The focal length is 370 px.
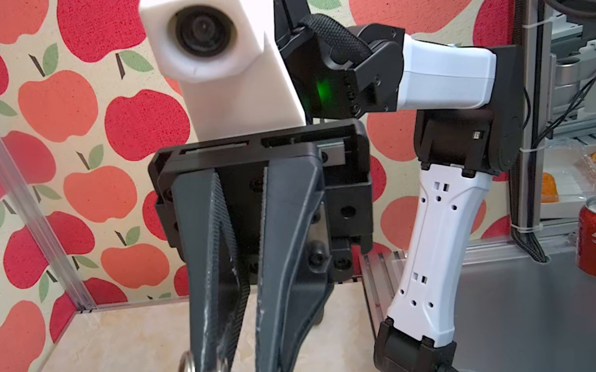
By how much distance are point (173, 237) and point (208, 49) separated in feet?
0.320

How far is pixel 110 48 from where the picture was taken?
0.631 m

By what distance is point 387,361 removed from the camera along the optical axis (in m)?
0.497

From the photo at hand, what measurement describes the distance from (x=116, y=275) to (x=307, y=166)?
91.2cm

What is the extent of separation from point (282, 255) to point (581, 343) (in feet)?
2.164

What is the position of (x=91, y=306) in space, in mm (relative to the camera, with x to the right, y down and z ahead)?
(-565, 312, 911)

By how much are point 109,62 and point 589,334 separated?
870 mm

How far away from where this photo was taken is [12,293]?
719 millimetres

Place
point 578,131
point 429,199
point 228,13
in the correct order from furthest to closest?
1. point 578,131
2. point 429,199
3. point 228,13

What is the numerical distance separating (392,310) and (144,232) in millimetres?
579

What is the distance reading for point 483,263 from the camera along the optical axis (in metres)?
0.776

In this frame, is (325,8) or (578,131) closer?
(325,8)

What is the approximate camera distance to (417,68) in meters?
0.350

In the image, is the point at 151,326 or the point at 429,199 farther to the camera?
the point at 151,326

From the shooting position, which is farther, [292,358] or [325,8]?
[325,8]

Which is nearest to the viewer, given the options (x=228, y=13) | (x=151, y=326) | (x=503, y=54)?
(x=228, y=13)

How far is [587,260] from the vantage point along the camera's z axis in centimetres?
70.4

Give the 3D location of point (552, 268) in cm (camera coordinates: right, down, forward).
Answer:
(41.8, 13.2, 74.2)

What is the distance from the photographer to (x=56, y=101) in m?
0.674

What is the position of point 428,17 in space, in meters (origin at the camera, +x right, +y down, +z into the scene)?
(0.196, -0.250, 0.637)

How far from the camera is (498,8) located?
63.8 centimetres

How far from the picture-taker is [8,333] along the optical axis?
69.3 cm

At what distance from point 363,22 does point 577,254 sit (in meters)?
0.501
